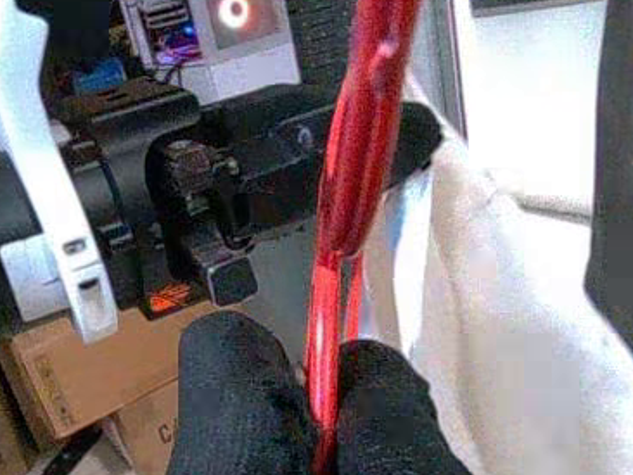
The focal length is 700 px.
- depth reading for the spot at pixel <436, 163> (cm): 21
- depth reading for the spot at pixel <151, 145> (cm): 17
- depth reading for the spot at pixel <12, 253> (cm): 16
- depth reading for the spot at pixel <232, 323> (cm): 9
